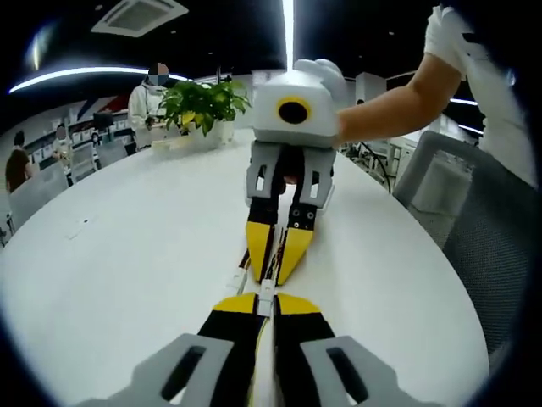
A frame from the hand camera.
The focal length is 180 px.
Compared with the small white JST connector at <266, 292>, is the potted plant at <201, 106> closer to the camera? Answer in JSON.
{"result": false}
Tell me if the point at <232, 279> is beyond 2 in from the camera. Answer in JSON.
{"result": true}
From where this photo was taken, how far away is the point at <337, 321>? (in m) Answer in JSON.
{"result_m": 0.106}
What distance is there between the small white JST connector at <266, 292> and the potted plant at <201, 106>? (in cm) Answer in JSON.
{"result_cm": 65.6}
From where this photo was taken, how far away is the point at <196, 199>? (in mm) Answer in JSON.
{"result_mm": 279}
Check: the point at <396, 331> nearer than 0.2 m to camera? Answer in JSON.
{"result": true}
